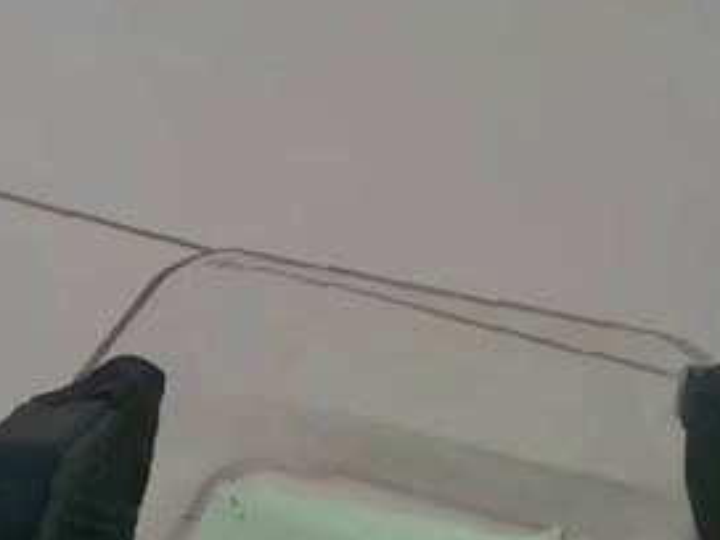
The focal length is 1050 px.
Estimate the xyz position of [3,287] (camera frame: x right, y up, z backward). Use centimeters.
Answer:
(-10.8, -0.5, -31.3)

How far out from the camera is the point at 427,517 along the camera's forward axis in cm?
25.0

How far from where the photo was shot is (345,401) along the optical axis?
27.8 centimetres

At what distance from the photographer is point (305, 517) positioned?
0.798 ft

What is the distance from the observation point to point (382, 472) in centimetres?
26.0

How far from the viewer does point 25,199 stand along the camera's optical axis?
1.176 ft

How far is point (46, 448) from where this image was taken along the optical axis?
0.074 metres

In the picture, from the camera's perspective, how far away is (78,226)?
338mm

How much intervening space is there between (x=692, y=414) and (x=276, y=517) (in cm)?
16.2

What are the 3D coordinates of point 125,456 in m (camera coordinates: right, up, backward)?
(-0.020, -0.016, -0.087)

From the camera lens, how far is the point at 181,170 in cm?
36.5

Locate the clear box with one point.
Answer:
[411, 300]
